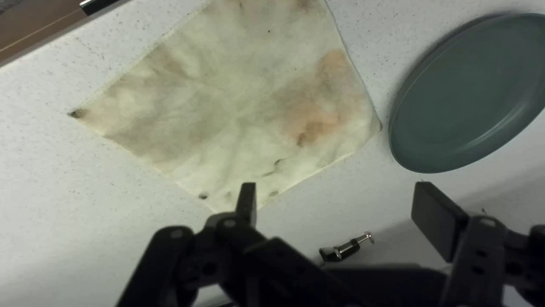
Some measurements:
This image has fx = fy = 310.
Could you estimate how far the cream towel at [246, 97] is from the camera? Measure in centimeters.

Around 38.0 centimeters

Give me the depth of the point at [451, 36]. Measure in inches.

Around 15.1 inches

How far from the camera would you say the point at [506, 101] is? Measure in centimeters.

Around 47.0 centimeters

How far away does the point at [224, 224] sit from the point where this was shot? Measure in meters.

Around 0.115 meters

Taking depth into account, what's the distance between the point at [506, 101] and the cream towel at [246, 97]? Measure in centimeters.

Around 39.4 centimeters

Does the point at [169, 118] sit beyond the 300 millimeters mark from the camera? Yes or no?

Yes

